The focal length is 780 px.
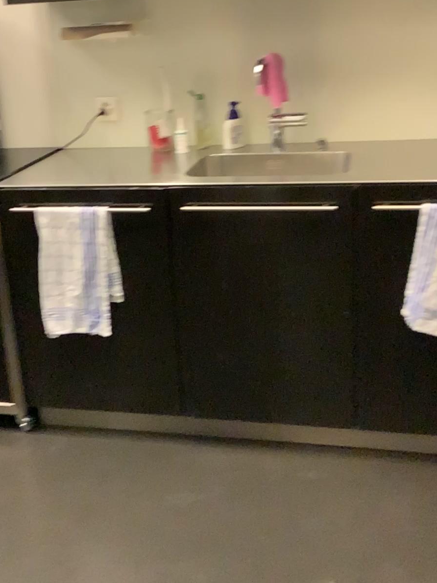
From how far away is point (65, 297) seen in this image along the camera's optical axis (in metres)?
2.45

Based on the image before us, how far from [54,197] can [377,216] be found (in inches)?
37.9

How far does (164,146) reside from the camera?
9.26 feet

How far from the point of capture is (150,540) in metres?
2.19

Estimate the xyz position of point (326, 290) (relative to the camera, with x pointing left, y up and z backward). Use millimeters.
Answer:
(-319, 6, -2334)

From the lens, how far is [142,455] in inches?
102

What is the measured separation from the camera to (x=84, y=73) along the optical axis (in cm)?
284

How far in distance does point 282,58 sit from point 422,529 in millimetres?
1577

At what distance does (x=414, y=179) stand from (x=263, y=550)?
132 cm

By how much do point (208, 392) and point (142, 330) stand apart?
295 mm

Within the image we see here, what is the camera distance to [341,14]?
261 centimetres

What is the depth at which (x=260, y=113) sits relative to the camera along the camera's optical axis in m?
2.77

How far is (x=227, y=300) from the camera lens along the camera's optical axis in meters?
2.41

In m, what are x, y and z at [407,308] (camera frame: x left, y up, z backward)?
(-0.53, -0.05, -2.25)

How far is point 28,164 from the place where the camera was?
300 cm

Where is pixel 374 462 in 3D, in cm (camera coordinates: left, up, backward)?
(-49, -53, -251)

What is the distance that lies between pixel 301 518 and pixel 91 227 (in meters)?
1.04
